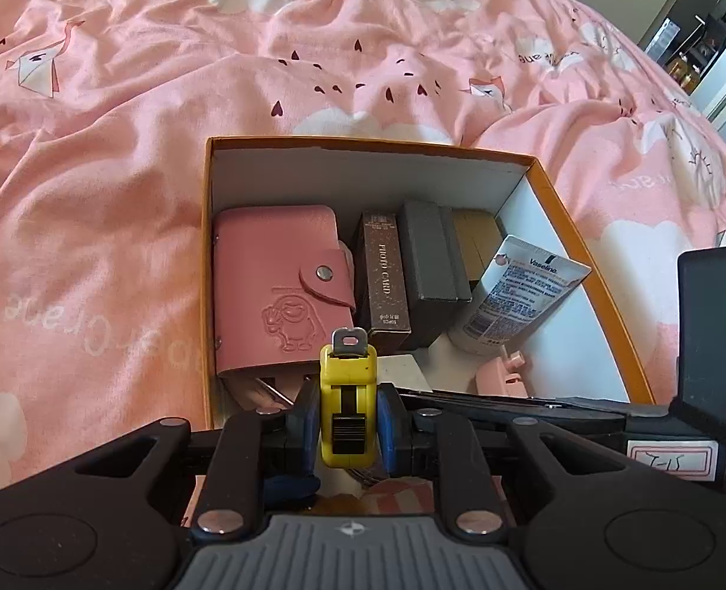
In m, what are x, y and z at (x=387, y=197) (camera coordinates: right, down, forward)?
(0.016, -0.062, 0.274)

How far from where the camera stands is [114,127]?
0.274 m

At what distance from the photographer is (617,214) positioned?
0.299 meters

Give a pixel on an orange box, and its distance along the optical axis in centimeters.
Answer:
[361, 145], 23.4 centimeters

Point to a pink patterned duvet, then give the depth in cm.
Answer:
(112,100), 29.4 cm

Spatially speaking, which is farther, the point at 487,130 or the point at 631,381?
the point at 487,130

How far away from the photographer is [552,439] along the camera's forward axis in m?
0.086

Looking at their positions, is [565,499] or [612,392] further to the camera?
[612,392]

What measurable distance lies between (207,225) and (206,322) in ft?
0.165

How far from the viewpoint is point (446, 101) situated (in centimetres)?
42.0

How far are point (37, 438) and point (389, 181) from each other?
0.259 m

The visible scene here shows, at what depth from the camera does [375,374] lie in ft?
0.443

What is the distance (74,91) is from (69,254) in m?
0.181

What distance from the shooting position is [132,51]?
334mm

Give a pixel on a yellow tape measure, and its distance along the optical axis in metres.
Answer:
[347, 401], 0.132 metres

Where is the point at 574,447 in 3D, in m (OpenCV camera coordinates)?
(0.045, 0.032, 0.081)

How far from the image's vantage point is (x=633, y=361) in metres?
0.204

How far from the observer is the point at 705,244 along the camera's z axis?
0.876ft

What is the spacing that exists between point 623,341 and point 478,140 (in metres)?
0.258

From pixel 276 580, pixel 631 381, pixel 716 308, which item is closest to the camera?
pixel 276 580
